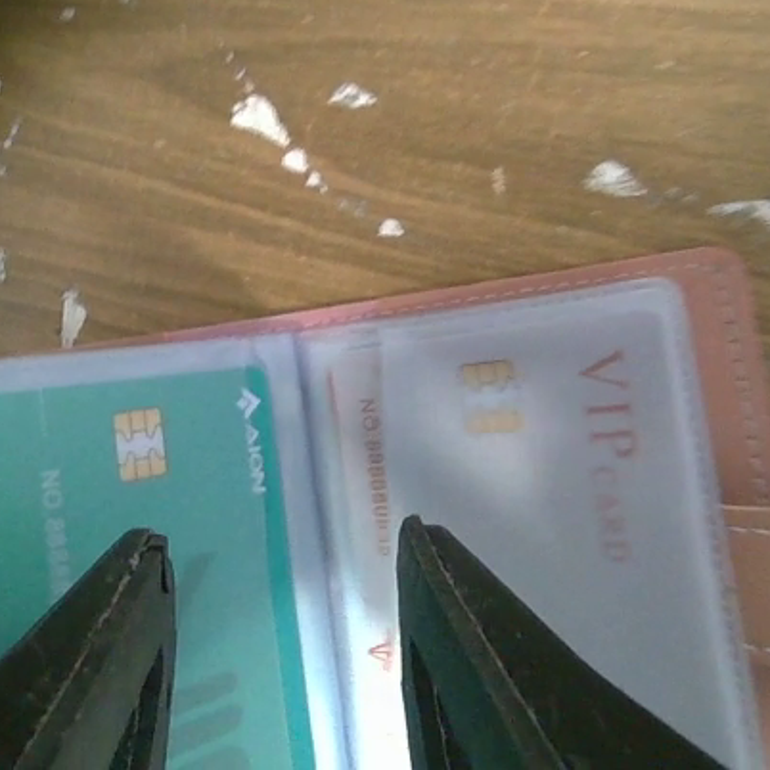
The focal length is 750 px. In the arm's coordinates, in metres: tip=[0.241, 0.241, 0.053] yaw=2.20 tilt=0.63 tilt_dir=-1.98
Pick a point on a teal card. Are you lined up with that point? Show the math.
Teal card: at (184, 504)
Spot straight below the gripper: (353, 522)
Offset right in the image ≈ -0.021 m
Offset up in the image ≈ 0.004 m
Image right, in the arm's axes = (cos(yaw), sin(yaw)) = (cos(2.20), sin(2.20)) = (-0.589, 0.808)
Image up, in the arm's axes = (-sin(yaw), cos(yaw)) = (-0.808, -0.589)
Move = offset right * image right + offset up * image up = -0.021 * (-0.589, 0.808) + 0.004 * (-0.808, -0.589) = (0.009, -0.019) m
New position = tip + move = (0.241, 0.241) + (0.009, -0.019) = (0.250, 0.222) m
Distance to move = sqrt(0.009^2 + (-0.019)^2) = 0.021 m
Lined up (within 0.02 m)? 0.021 >= 0.02, so no
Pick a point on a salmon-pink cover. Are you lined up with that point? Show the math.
Salmon-pink cover: at (732, 349)
Spot straight below the gripper: (353, 522)
Offset right in the image ≈ 0.060 m
Offset up in the image ≈ 0.028 m
Image right, in the arm's axes = (cos(yaw), sin(yaw)) = (cos(2.20), sin(2.20)) = (-0.589, 0.808)
Image up, in the arm's axes = (-sin(yaw), cos(yaw)) = (-0.808, -0.589)
Move = offset right * image right + offset up * image up = 0.060 * (-0.589, 0.808) + 0.028 * (-0.808, -0.589) = (-0.058, 0.032) m
New position = tip + move = (0.241, 0.241) + (-0.058, 0.032) = (0.183, 0.273) m
Distance to move = sqrt((-0.058)^2 + 0.032^2) = 0.066 m
Lined up (within 0.02 m)? 0.066 >= 0.02, so no
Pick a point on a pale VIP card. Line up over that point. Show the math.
Pale VIP card: at (566, 443)
Spot straight below the gripper: (353, 522)
Offset right in the image ≈ 0.035 m
Offset up in the image ≈ 0.014 m
Image right, in the arm's axes = (cos(yaw), sin(yaw)) = (cos(2.20), sin(2.20)) = (-0.589, 0.808)
Image up, in the arm's axes = (-sin(yaw), cos(yaw)) = (-0.808, -0.589)
Move = offset right * image right + offset up * image up = 0.035 * (-0.589, 0.808) + 0.014 * (-0.808, -0.589) = (-0.032, 0.020) m
New position = tip + move = (0.241, 0.241) + (-0.032, 0.020) = (0.209, 0.261) m
Distance to move = sqrt((-0.032)^2 + 0.020^2) = 0.038 m
Lined up before the move (within 0.02 m)? 0.038 >= 0.02, so no
